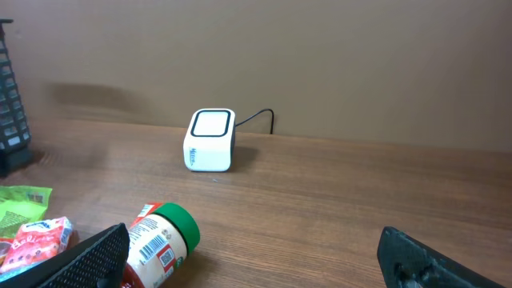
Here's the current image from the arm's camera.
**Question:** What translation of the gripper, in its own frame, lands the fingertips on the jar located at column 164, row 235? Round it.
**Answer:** 0.09 m left, 0.13 m down, 0.13 m forward.

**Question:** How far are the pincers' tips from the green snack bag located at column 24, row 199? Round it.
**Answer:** 0.43 m.

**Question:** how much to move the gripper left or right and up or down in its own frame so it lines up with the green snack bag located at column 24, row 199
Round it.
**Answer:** 0.33 m left, 0.16 m down.

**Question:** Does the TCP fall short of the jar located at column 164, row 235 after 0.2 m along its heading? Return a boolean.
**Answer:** False

